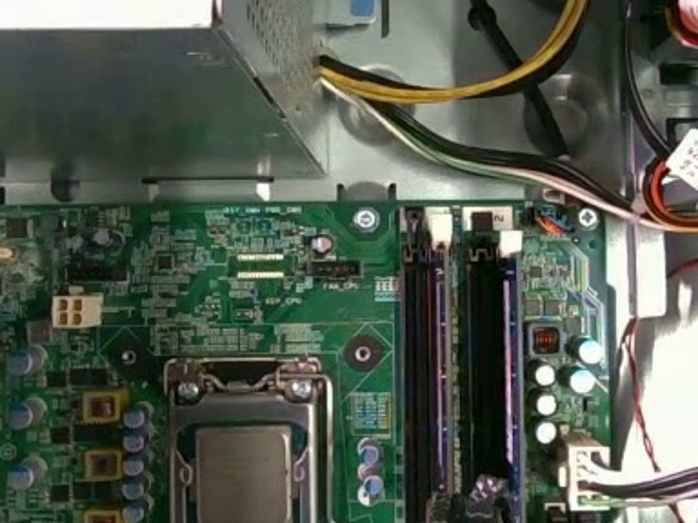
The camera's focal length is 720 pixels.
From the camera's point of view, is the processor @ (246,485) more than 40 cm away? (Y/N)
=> N
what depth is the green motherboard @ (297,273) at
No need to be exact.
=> The estimated depth of the green motherboard @ (297,273) from the camera is 24 cm.
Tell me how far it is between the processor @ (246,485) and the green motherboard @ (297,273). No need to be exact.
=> The real-world distance between the processor @ (246,485) and the green motherboard @ (297,273) is approximately 7 cm.
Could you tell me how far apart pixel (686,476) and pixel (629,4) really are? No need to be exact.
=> The real-world distance between pixel (686,476) and pixel (629,4) is approximately 16 cm.
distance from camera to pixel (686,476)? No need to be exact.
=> Looking through the camera, pixel (686,476) is about 18 cm away.
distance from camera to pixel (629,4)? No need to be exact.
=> Seen from the camera, pixel (629,4) lies at a depth of 24 cm.
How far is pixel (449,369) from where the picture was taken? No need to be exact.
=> Relative to the camera, pixel (449,369) sits at a depth of 23 cm.
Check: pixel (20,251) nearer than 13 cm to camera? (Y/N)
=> N
